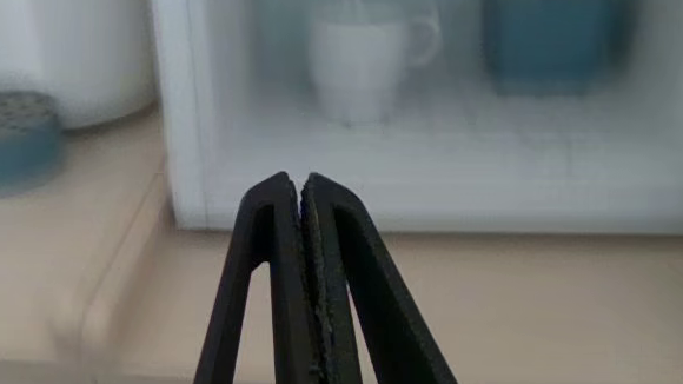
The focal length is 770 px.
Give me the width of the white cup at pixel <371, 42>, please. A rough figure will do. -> About 9 cm.
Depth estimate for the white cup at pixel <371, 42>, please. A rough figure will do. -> Close to 53 cm.
